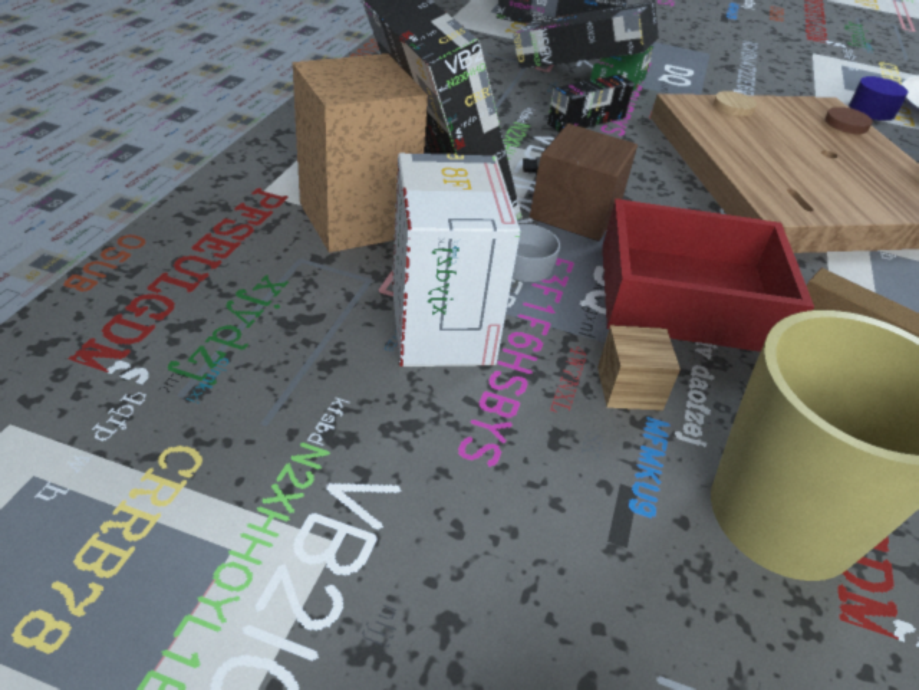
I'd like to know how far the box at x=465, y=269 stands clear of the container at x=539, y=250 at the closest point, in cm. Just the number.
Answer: 2.1
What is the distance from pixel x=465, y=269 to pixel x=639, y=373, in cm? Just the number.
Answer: 10.1
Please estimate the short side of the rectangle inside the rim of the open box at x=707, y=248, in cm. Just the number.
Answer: 7.5
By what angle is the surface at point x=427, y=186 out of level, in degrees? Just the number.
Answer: 0
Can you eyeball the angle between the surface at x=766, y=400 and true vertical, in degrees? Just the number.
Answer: 3
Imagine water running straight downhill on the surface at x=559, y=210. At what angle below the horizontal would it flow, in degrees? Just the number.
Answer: 90
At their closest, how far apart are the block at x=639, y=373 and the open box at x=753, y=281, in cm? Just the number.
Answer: 3.0
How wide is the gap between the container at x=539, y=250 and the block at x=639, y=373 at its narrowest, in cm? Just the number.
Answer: 7.7
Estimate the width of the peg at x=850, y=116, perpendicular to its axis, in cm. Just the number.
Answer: 3.6
